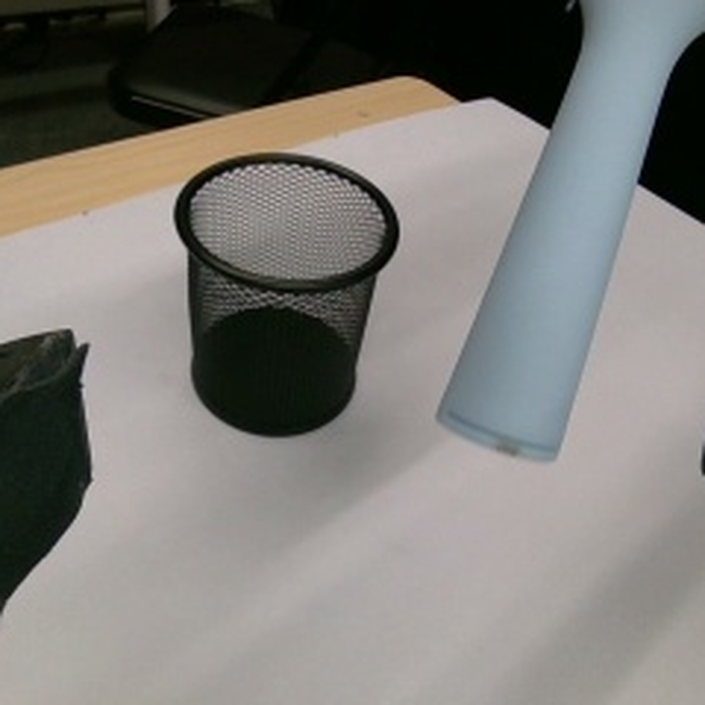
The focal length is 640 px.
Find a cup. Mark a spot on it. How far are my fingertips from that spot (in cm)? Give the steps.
Where the fingertips would meet: at (411, 364), depth ≈ 11.2 cm
Cup: at (289, 224), depth ≈ 31.0 cm
Forward = object depth − fingertip depth = 31.0 − 11.2 = 19.8 cm
Right of the fingertips ≈ -4.2 cm
Down from the fingertips ≈ -6.4 cm
Total distance = √(forward² + right² + down²) = √(19.8² + (-4.2)² + (-6.4)²) = 21.2 cm
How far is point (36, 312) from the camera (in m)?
0.333
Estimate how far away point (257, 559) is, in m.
0.262
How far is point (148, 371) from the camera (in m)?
0.318
